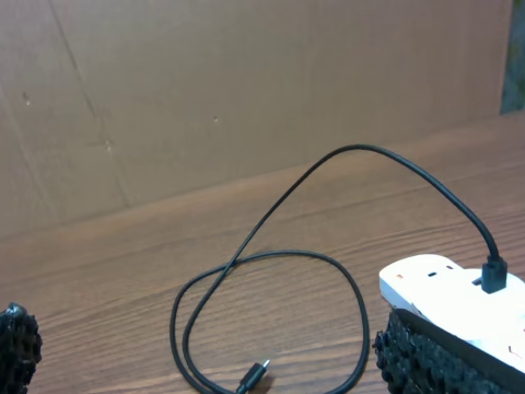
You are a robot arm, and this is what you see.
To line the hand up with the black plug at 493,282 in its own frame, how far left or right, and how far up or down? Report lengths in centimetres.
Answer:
Move 18 cm to the right and 8 cm down.
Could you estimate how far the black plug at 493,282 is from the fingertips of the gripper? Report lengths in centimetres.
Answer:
About 23 cm from the black plug at 493,282.
